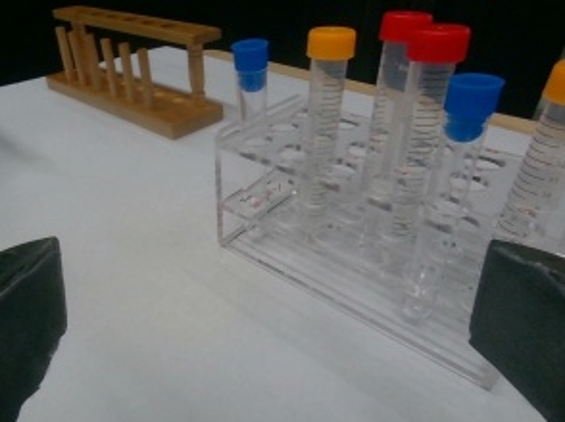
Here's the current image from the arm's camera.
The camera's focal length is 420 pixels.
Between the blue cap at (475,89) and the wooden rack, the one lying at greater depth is the wooden rack.
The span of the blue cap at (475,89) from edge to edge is 1.5 cm.
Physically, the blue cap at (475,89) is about 2.3 cm in length.
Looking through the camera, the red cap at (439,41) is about 15.1 cm away.
